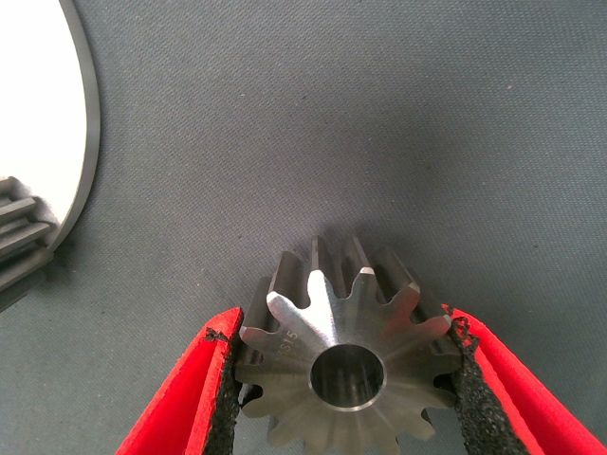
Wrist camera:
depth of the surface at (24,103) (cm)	9
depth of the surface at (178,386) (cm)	7
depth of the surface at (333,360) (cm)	8
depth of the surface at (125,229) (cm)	11
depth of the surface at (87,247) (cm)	11
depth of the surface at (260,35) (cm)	10
